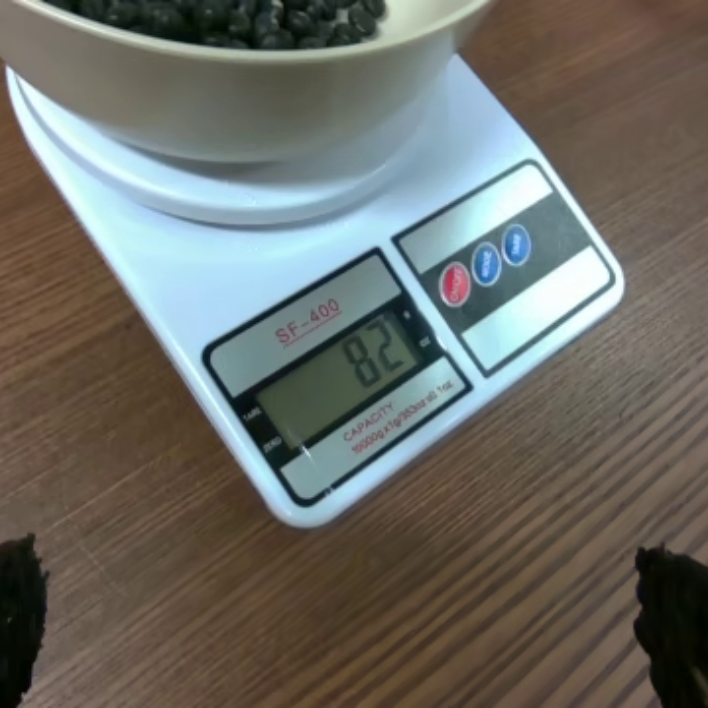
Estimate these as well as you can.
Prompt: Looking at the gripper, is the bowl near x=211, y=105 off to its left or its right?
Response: left

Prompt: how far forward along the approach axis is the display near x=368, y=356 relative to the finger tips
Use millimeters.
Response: 109 millimeters

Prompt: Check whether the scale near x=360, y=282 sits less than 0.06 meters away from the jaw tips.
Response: nope

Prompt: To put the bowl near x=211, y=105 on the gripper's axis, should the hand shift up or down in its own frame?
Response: up

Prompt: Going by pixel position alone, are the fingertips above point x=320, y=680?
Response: yep

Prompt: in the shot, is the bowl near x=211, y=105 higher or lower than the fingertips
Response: higher

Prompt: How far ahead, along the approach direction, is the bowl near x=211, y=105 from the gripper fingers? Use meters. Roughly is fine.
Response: 0.08 meters

